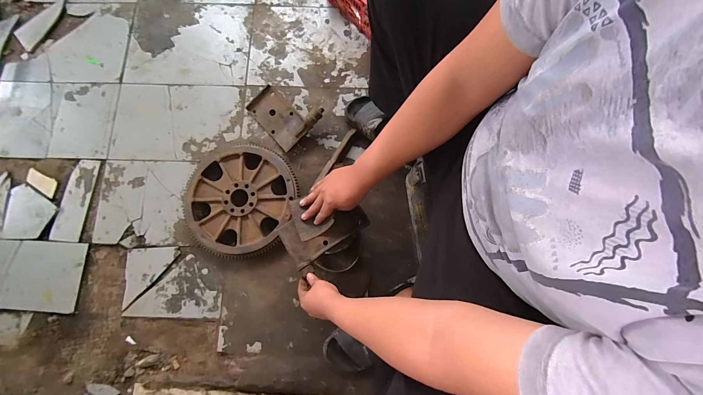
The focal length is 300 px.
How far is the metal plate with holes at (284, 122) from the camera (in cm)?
90.5
